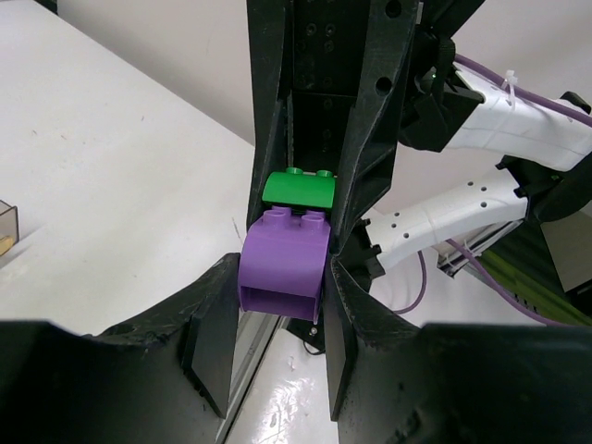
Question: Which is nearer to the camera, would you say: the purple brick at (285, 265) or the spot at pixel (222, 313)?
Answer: spot at pixel (222, 313)

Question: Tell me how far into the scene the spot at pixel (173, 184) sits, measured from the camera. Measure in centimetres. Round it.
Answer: 60

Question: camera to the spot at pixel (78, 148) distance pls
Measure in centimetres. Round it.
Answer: 56

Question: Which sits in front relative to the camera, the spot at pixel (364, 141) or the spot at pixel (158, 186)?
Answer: spot at pixel (364, 141)

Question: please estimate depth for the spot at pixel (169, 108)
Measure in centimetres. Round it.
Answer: 72

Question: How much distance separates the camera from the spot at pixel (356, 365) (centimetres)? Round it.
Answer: 7

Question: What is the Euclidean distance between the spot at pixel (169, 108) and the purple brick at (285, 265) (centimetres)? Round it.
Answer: 69

